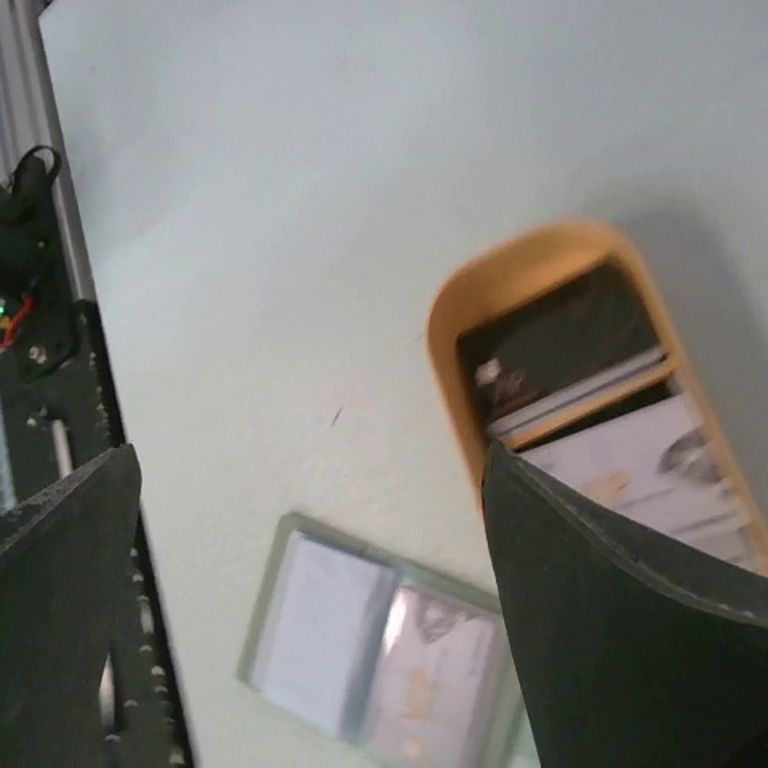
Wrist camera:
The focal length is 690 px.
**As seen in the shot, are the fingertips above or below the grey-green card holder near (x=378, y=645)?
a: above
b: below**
a: above

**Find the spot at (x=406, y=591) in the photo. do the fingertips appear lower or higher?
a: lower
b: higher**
b: higher

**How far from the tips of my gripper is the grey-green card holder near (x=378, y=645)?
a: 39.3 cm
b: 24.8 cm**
b: 24.8 cm

